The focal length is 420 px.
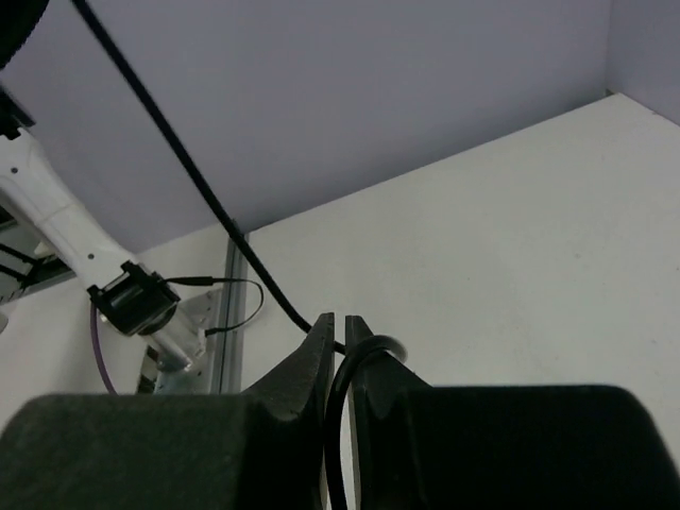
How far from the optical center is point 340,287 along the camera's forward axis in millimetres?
600

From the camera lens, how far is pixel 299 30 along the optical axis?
60.2 centimetres

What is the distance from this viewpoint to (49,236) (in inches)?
17.87

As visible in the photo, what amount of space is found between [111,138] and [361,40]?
16.89 inches

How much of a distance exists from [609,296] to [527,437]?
505 millimetres

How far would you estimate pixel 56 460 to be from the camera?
0.031 m

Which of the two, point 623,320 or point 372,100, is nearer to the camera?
point 623,320

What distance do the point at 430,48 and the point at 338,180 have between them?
0.268 meters

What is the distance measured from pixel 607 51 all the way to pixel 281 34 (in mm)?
554

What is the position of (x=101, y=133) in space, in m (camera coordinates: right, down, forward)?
(-0.391, -0.200, 0.663)

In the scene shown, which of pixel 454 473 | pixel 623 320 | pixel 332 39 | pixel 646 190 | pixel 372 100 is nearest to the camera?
pixel 454 473

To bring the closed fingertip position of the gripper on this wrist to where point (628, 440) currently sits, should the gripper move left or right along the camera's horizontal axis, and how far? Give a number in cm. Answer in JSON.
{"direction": "right", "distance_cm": 2.4}

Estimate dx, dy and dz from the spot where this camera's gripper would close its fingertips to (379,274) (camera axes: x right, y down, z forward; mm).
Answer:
(51, 0, 444)

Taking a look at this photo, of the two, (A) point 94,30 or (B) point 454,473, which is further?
(A) point 94,30

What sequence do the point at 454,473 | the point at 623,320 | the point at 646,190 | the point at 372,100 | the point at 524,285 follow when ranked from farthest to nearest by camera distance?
the point at 372,100, the point at 646,190, the point at 524,285, the point at 623,320, the point at 454,473

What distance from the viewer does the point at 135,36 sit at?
1.890ft

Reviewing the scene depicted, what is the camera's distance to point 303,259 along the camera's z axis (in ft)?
2.202

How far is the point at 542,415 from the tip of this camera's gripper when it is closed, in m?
0.117

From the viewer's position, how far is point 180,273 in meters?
0.743

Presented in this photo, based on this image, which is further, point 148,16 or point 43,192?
point 148,16

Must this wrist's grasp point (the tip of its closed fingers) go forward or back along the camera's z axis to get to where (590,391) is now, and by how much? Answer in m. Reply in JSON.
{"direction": "back", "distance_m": 0.114}

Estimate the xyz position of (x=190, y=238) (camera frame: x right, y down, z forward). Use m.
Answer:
(-0.303, -0.038, 0.817)

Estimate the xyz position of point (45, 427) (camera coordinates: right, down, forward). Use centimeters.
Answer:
(-2.4, 1.3, 3.3)

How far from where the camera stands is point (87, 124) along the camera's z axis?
65.2 centimetres

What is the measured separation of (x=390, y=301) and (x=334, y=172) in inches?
12.36

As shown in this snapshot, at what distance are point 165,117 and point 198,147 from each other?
67 millimetres

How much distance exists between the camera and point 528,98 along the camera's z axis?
2.437ft
